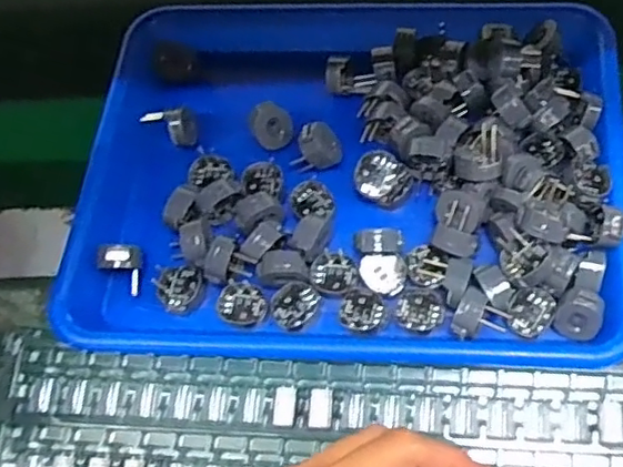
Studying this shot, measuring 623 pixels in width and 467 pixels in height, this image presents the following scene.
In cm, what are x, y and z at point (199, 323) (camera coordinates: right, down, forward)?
(-6.4, 5.3, 38.4)

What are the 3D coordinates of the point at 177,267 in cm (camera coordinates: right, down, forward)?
(-7.8, 2.1, 39.2)

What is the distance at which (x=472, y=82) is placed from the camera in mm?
393

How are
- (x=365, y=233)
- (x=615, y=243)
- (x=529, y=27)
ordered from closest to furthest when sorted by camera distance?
(x=615, y=243), (x=365, y=233), (x=529, y=27)

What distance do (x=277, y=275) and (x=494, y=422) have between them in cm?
14.6

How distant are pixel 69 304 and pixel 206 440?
0.364 ft

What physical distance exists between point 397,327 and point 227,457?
0.117 meters

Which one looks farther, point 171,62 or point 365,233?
point 171,62

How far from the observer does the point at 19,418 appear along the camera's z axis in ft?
1.236

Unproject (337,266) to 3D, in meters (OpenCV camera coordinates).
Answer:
(0.016, 0.020, 0.373)

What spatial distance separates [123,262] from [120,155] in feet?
0.242

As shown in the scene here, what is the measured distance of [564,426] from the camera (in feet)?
1.056

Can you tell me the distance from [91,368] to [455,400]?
21.0cm

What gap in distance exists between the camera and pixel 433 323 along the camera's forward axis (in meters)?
0.351

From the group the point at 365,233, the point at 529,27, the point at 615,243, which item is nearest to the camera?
the point at 615,243

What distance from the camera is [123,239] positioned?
0.413 m

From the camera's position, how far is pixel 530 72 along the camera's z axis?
396 millimetres

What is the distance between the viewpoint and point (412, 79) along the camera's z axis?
42.1cm

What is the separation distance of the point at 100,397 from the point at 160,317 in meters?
0.054

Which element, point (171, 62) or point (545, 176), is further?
point (171, 62)

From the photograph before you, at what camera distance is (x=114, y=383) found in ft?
1.246

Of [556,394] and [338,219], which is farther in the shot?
[338,219]

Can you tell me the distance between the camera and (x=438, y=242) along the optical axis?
35.9cm
